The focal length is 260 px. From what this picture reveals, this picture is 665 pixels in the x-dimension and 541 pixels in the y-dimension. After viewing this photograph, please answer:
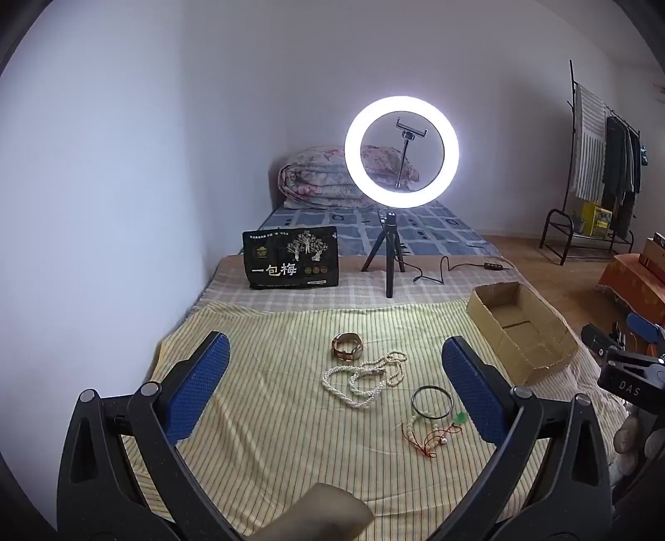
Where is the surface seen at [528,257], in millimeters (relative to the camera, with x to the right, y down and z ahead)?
(1464, -35, 1511)

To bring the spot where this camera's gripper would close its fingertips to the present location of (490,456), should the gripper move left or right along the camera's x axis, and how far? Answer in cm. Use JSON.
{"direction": "right", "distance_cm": 22.5}

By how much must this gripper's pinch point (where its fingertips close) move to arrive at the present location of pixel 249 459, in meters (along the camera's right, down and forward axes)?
(-0.113, 0.232, 0.127)

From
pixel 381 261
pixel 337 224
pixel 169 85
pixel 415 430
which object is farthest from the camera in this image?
pixel 337 224

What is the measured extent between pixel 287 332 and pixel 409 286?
1.104 ft

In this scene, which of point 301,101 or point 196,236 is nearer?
point 196,236

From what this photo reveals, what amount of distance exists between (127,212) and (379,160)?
44.79 inches

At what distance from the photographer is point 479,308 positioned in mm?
474

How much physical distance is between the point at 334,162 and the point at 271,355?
1028 mm

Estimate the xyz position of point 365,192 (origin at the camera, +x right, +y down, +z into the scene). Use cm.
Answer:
(7.2, -15.7, 55.6)

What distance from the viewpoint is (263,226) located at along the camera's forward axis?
1142mm

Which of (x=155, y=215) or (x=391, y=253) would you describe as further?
(x=391, y=253)

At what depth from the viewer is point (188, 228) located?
54.7cm

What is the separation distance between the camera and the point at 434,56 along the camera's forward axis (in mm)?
1264

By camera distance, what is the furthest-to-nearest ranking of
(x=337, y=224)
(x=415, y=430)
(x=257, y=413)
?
(x=337, y=224) > (x=257, y=413) > (x=415, y=430)

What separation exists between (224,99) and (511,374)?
102.7 cm

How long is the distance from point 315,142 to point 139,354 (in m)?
1.62

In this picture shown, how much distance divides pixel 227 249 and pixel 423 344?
2.123 ft

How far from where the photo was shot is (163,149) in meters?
0.41

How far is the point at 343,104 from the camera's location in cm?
148.5

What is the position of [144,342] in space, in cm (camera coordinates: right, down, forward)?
(-35.6, 15.1, 36.8)

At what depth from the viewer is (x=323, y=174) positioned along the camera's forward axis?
125.3 centimetres

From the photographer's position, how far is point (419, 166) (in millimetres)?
1668

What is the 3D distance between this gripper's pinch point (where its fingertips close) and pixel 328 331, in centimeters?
37.9

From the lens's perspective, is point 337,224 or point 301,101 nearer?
point 337,224

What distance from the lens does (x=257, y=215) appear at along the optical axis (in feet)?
3.60

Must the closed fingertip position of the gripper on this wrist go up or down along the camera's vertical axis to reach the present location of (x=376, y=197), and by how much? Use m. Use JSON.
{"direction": "up", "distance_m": 0.182}
